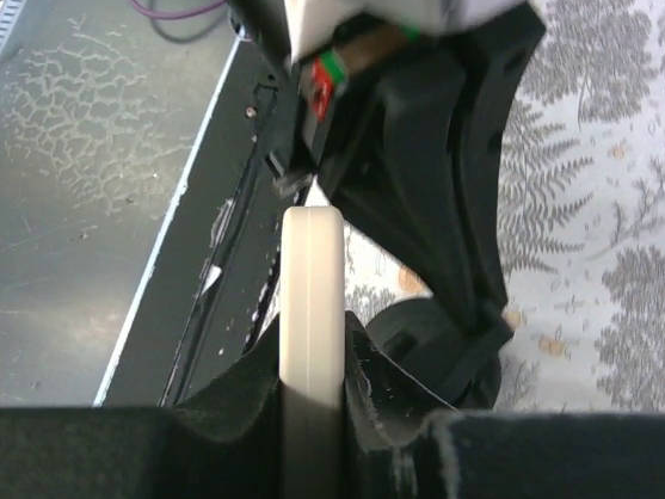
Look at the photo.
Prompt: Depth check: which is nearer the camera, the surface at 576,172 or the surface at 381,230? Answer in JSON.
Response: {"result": "surface at 381,230"}

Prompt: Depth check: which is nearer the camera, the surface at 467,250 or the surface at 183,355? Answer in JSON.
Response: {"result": "surface at 467,250"}

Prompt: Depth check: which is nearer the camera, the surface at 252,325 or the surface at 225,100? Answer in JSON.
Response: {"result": "surface at 252,325"}

